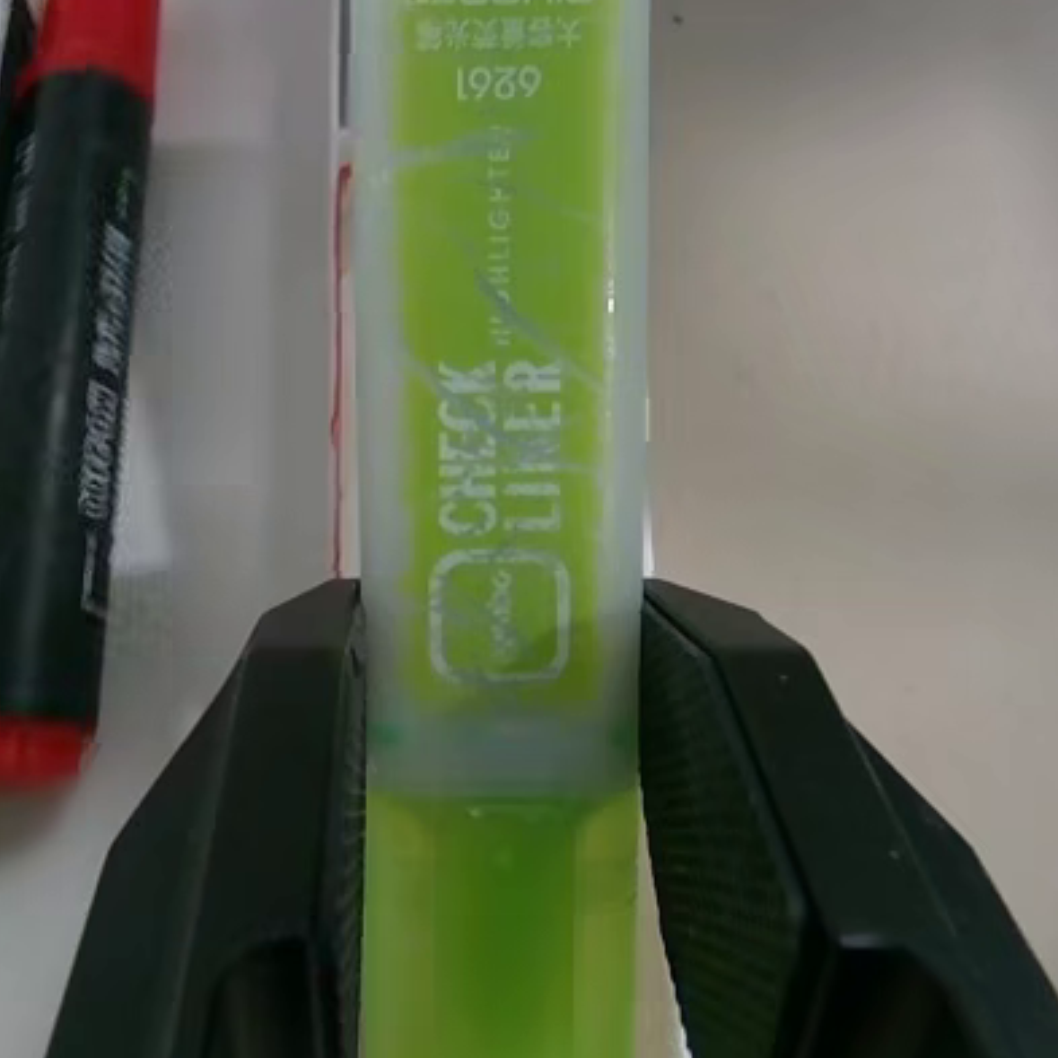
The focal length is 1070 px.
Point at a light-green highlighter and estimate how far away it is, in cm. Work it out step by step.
Position in the image: (499, 504)
Edge pixels: (362, 522), (642, 522)
Span in the image = 642 - 362 = 280 px
Actual span ≈ 2.4 cm
Depth = focal length · actual span / span in the image = 1070 · 2.4 / 280 = 9.2 cm
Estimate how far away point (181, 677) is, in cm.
13.5
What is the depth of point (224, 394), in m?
0.147
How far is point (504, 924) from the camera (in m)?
0.093
